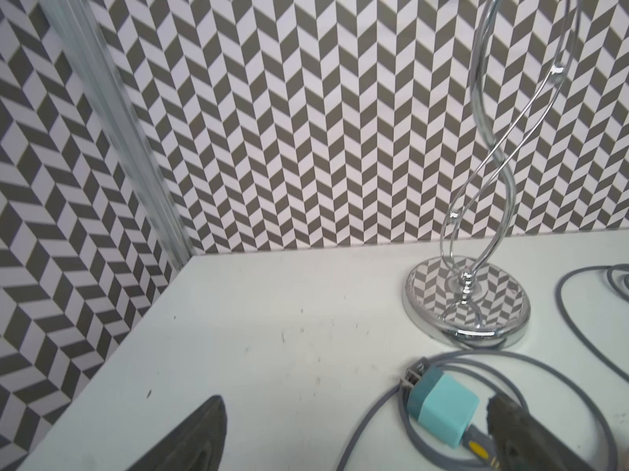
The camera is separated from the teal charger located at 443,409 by 0.19 metres.
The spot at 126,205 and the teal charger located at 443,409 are 0.47 metres apart.
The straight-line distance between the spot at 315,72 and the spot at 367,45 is 0.07 metres.
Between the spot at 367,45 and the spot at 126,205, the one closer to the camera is the spot at 367,45.
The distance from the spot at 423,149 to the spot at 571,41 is 0.21 metres.
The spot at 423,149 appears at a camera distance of 0.39 metres.
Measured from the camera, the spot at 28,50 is 0.33 metres away.
